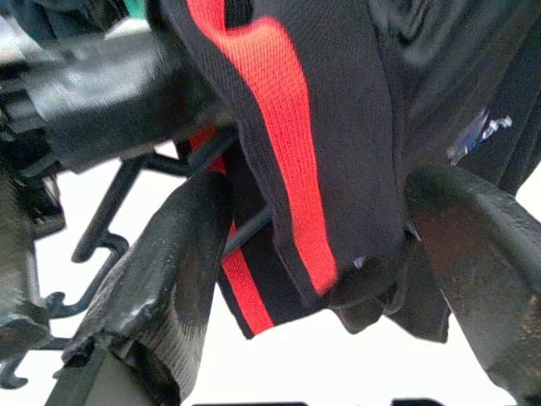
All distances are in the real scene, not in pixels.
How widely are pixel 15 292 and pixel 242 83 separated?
6.8 centimetres

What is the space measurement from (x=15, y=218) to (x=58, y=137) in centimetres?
2.3

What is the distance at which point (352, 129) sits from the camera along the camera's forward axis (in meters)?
0.095

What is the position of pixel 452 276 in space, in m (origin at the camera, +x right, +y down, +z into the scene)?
(0.044, 0.018, 0.083)

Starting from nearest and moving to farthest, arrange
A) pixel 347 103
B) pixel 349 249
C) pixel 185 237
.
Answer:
pixel 185 237 → pixel 347 103 → pixel 349 249

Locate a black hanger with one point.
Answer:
[248,231]

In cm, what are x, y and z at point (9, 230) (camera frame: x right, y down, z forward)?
(-6.3, 0.7, 8.3)

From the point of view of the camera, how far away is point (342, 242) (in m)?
0.116

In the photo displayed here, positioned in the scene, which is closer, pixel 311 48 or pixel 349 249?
pixel 311 48

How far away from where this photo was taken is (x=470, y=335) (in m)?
0.079

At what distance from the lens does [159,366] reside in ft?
0.203

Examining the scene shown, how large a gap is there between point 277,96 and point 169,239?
40mm

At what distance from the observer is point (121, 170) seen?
11.0cm

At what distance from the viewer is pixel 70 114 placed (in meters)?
0.079

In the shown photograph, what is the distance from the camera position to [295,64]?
78mm

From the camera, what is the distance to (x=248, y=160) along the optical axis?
8.6 centimetres

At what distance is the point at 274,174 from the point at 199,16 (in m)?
0.039

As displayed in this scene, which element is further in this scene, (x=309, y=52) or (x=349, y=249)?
(x=349, y=249)
